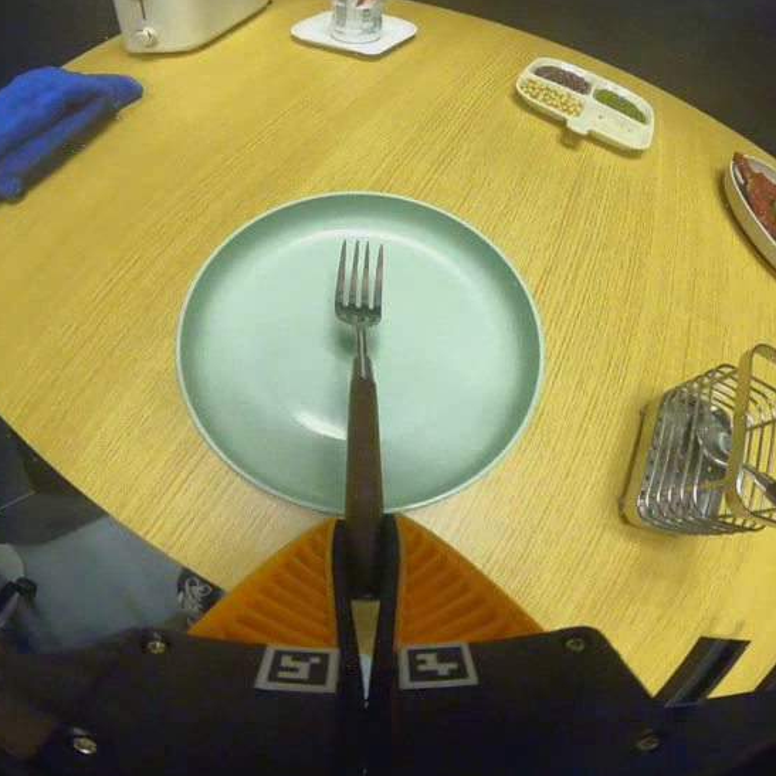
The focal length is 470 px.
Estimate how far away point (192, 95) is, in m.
0.403
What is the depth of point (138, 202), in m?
0.327
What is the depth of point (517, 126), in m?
0.387
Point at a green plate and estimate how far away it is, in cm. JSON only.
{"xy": [261, 382], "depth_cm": 25.8}
